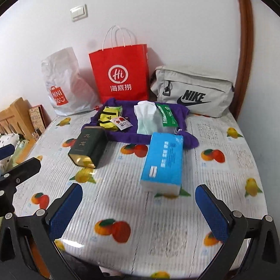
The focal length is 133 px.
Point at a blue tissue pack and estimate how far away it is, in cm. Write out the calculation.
Location: (163, 159)
Edges: (145, 160), (182, 166)
Size in the image = √((182 - 145)² + (166 - 160)²) = 37 px
Physical size ≈ 8.7 cm
Depth = focal length · physical size / size in the image = 133 · 8.7 / 37 = 31.3 cm
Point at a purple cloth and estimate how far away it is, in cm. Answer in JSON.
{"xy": [127, 134], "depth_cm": 40.8}
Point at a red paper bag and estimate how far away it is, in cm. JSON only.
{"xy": [121, 73], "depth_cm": 48.8}
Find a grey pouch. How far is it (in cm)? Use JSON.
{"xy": [192, 93], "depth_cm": 46.2}
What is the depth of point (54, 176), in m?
0.355
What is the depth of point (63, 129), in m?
0.526
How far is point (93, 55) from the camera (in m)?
0.433
